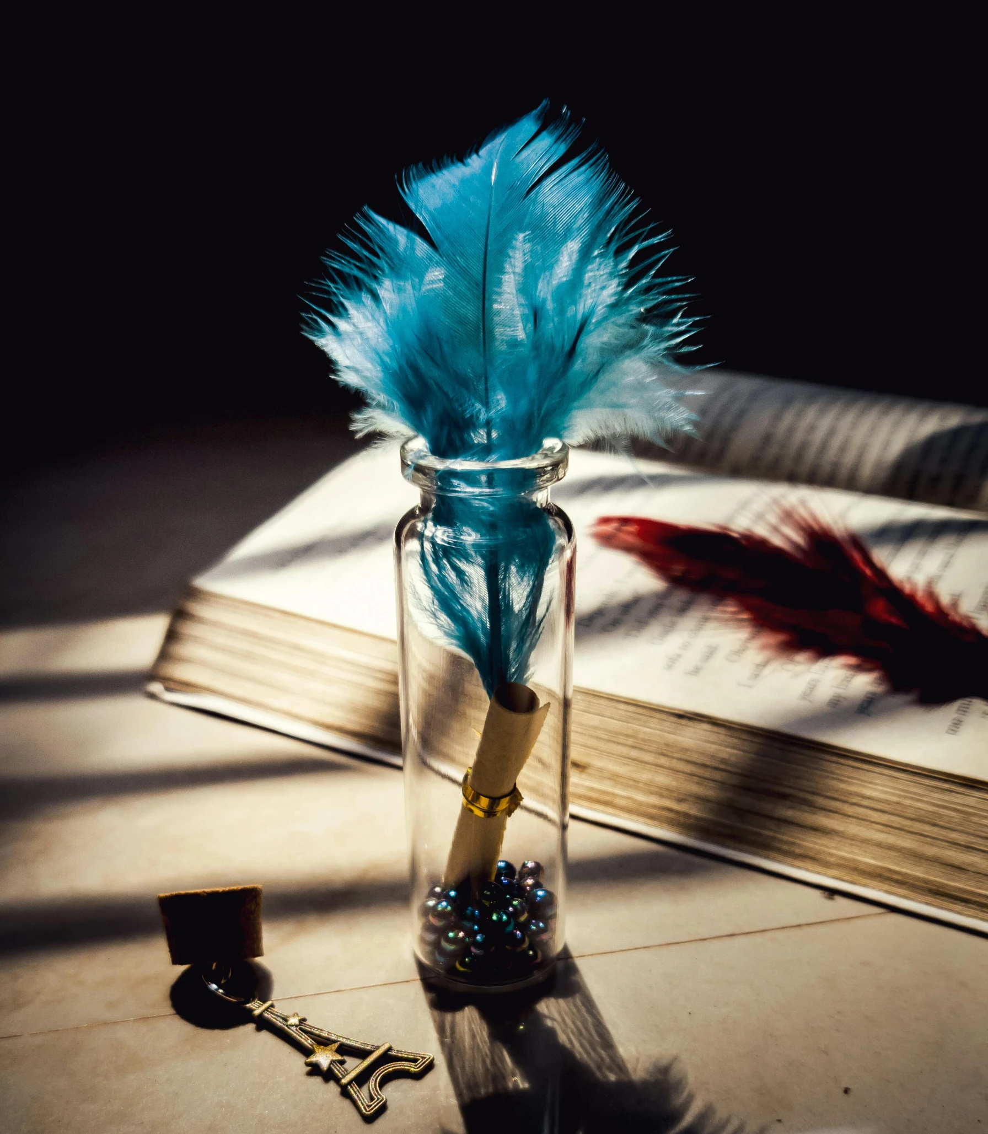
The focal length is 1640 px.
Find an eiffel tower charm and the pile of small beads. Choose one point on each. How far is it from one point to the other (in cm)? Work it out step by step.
Eiffel tower charm: at (326, 1047), depth ≈ 22.1 cm
Pile of small beads: at (490, 926), depth ≈ 23.4 cm
Difference in the image plane ≈ 2.6 cm
Depth difference = 23.4 - 22.1 = 1.3 cm
Distance = sqrt(difference in the image plane^2 + depth difference^2) = sqrt(2.6^2 + 1.3^2) = 2.9 cm
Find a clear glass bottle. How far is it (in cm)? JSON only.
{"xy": [486, 714], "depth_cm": 23.3}
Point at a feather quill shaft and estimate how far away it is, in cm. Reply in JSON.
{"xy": [506, 349], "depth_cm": 21.5}
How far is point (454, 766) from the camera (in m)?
0.243
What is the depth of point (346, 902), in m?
0.248
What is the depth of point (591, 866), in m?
0.254
